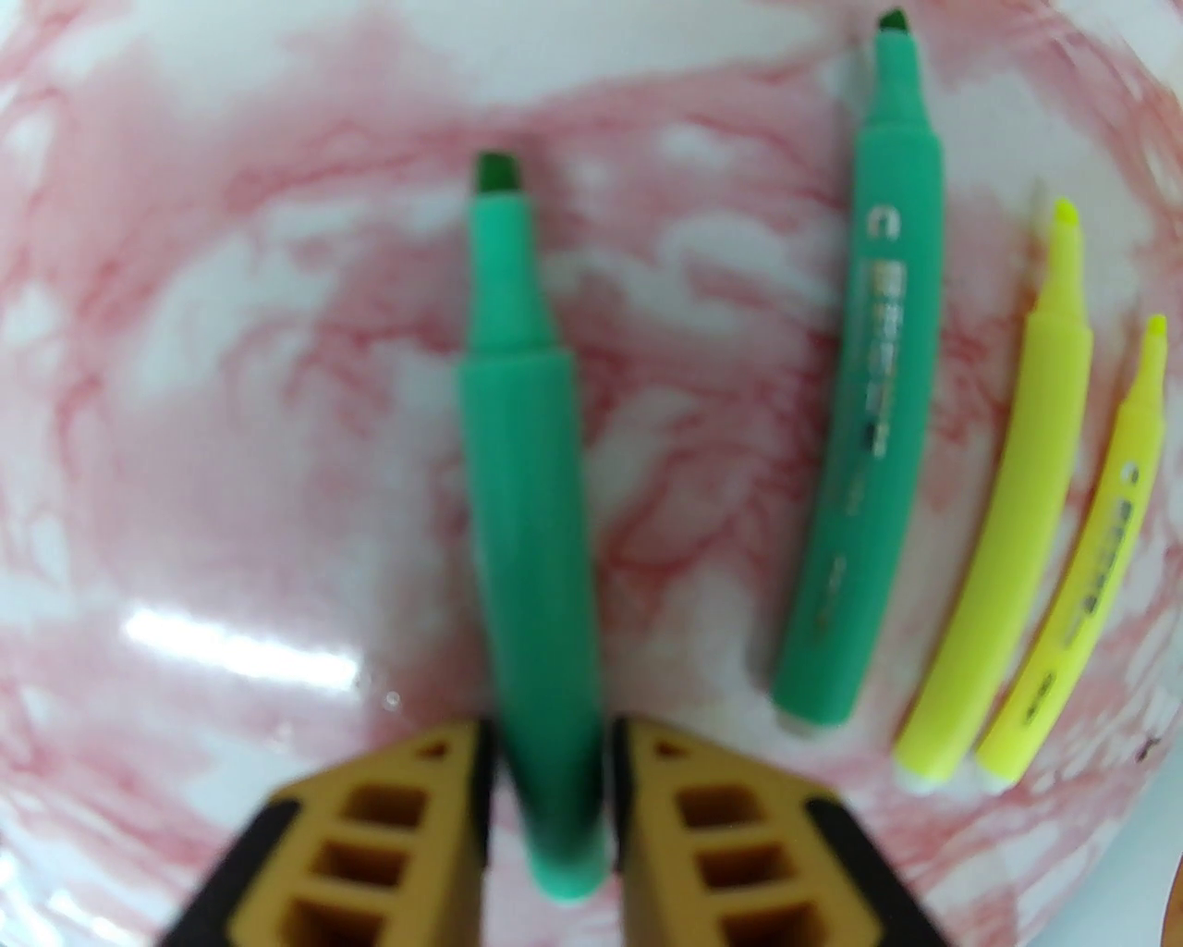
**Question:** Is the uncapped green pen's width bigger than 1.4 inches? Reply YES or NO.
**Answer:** NO.

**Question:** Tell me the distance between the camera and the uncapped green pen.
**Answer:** 2.8 inches.

